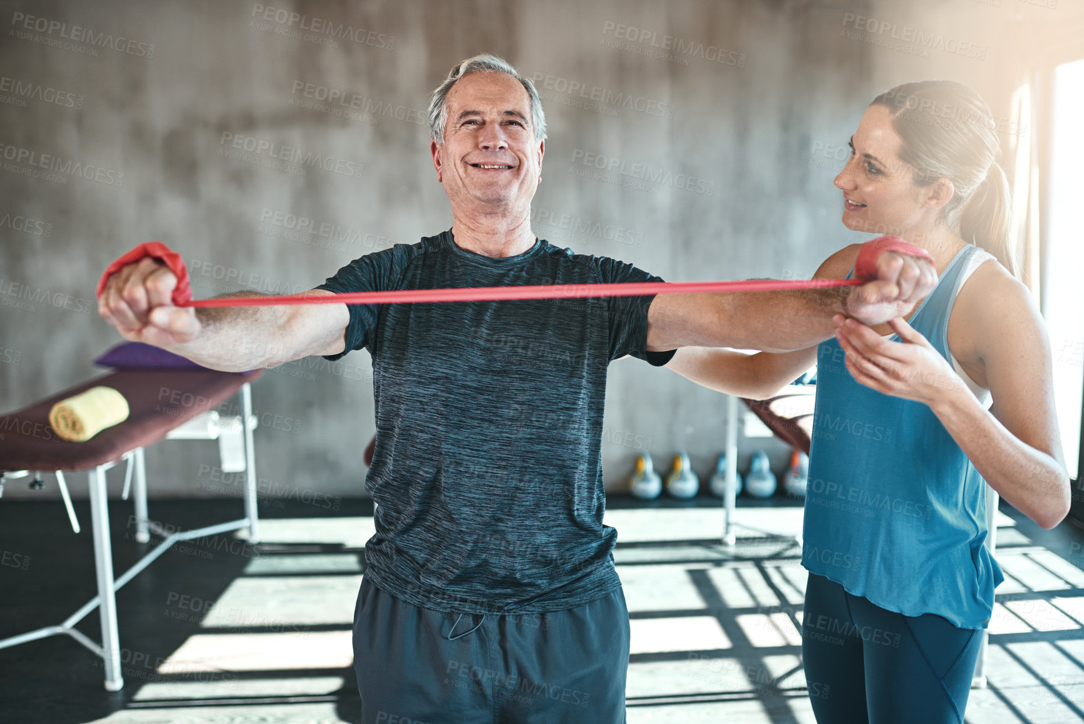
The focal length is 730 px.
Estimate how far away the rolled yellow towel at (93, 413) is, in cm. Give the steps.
Edge pixels: (52, 430), (125, 397)
True size: about 24.0 cm
Size in pixels = sqrt((125 - 52)^2 + (430 - 397)^2) = 80 px
Depth = focal length * true size / size in pixels = 730 * 24.0 / 80 = 219.0 cm
